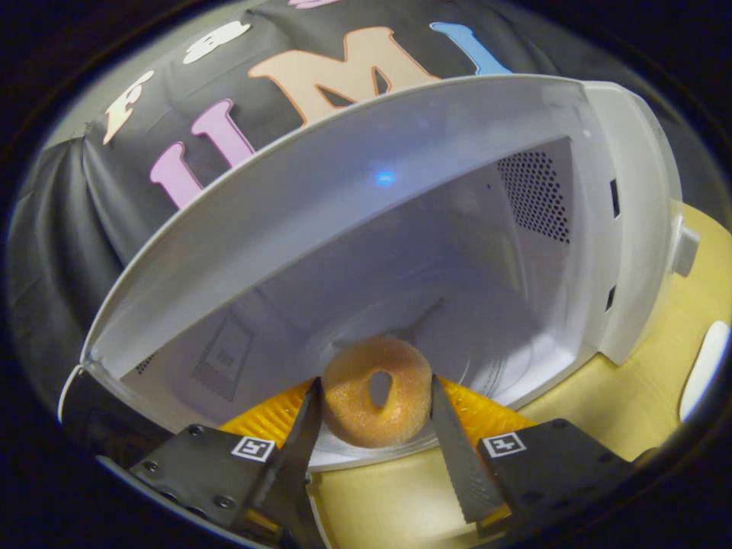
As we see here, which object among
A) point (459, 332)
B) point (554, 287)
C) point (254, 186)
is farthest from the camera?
point (459, 332)

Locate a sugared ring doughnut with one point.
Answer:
(378, 402)

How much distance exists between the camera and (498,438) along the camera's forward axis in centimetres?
5.8

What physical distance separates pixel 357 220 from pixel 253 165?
0.105 feet

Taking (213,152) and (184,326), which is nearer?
(184,326)

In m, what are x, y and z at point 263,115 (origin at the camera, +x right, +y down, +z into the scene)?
(-0.220, -0.385, 0.378)

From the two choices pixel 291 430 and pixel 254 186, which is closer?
pixel 254 186

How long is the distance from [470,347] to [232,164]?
0.577 m

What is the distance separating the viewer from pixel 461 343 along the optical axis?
0.216 m

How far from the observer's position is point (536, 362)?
0.150m

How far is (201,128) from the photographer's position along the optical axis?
0.365 metres

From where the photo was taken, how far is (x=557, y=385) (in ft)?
0.496

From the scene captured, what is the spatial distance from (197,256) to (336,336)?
11.45 inches

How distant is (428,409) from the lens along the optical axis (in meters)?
0.117

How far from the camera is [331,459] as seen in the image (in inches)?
6.15

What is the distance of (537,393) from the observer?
13.9cm

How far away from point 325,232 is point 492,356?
19.6cm

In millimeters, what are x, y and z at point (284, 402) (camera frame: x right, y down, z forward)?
(-42, 74, 104)

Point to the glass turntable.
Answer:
[372,453]
